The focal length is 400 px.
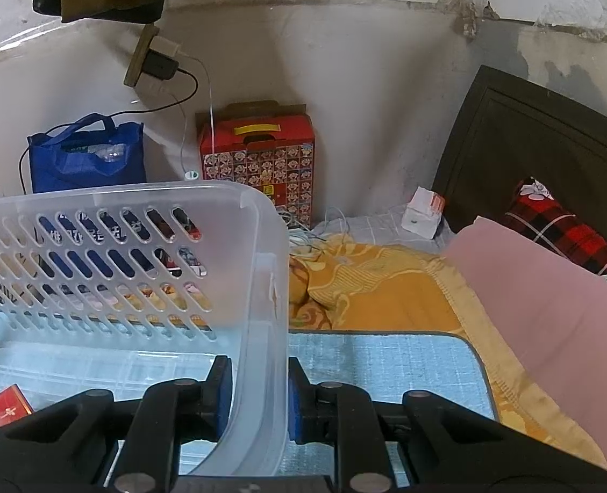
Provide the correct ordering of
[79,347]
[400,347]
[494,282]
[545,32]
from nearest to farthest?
[79,347], [400,347], [494,282], [545,32]

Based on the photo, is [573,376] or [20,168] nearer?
[573,376]

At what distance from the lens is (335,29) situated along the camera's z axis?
0.784 meters

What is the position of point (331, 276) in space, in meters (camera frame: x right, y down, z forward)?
(0.048, 0.051, 0.690)

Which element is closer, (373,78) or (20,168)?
(20,168)

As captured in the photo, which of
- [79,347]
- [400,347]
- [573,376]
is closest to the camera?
[79,347]

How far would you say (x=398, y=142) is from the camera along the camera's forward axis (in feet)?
3.250

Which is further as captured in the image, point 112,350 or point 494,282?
point 494,282

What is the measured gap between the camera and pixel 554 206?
2.189 ft

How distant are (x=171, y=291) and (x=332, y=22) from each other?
772mm

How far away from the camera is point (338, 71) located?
33.11 inches

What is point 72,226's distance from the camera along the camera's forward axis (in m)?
0.197

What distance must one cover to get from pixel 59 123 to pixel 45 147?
0.087 m

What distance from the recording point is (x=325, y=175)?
0.981 m

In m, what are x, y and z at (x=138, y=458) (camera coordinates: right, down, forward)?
(-0.027, 0.036, 0.056)

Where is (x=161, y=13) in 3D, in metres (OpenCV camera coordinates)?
(-0.238, -0.421, 0.594)

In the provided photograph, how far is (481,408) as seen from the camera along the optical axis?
0.225 m

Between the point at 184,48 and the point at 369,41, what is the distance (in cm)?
40.7

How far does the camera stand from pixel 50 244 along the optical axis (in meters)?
0.193

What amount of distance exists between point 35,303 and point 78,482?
219mm

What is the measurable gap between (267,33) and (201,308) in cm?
71.7

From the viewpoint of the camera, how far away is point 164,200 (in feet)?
0.603

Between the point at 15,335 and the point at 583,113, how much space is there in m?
0.943
